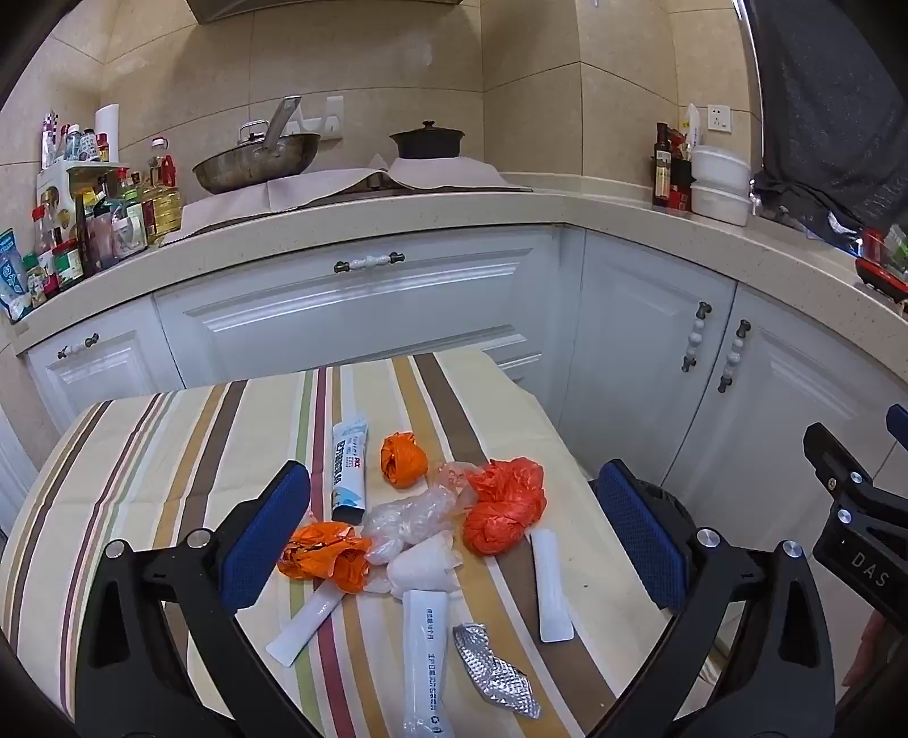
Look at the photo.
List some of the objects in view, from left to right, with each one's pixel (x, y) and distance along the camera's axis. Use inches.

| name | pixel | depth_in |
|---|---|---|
| white plastic strip | [289, 638] | 6.6 |
| orange plastic bag | [333, 551] | 7.3 |
| white plastic packet | [348, 499] | 9.9 |
| white plastic packet | [390, 527] | 8.6 |
| orange plastic bag | [402, 462] | 11.1 |
| black cooking pot | [428, 142] | 28.2 |
| white plastic packet | [429, 565] | 7.7 |
| orange plastic bag | [512, 499] | 9.6 |
| white plastic strip | [556, 625] | 7.0 |
| dark glass bottle | [662, 150] | 25.7 |
| white plastic container | [727, 207] | 23.9 |

